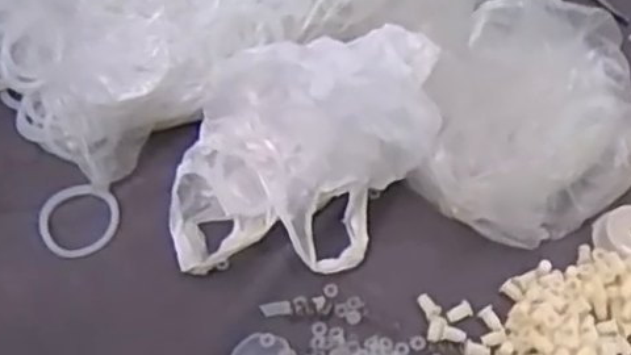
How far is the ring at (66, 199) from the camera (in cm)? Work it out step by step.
Edges: (36, 221), (119, 221)
Real size ≈ 5.6 cm
Size in pixels = 119 − 36 = 83 px
Focal length ≈ 810 px
Depth = focal length × real size / size in pixels = 810 × 5.6 / 83 = 54.7 cm
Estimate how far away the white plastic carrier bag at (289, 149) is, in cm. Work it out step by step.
Edges: (185, 153), (429, 153)
Real size ≈ 15.7 cm
Size in pixels = 429 − 185 = 244 px
Depth = focal length × real size / size in pixels = 810 × 15.7 / 244 = 52.1 cm
